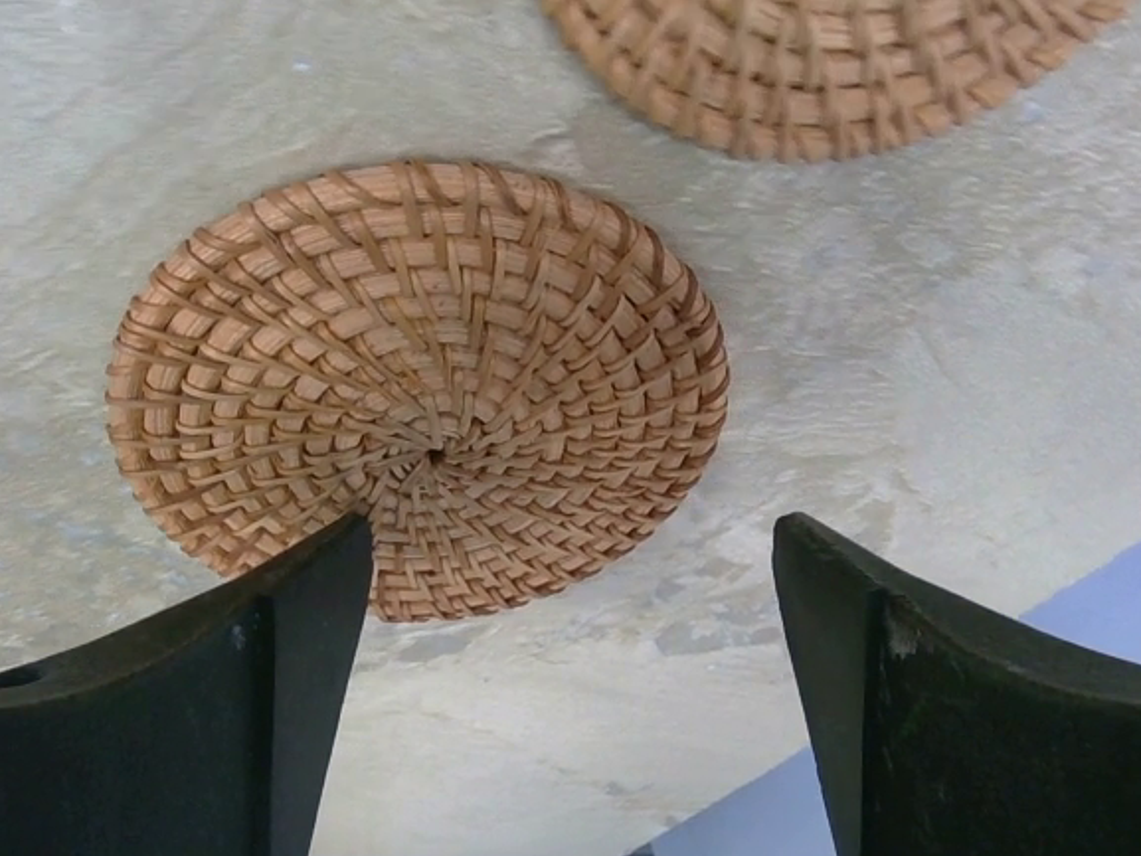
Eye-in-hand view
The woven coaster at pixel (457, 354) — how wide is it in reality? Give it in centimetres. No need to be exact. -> approximately 10 centimetres
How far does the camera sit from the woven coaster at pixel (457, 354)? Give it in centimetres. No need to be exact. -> approximately 13 centimetres
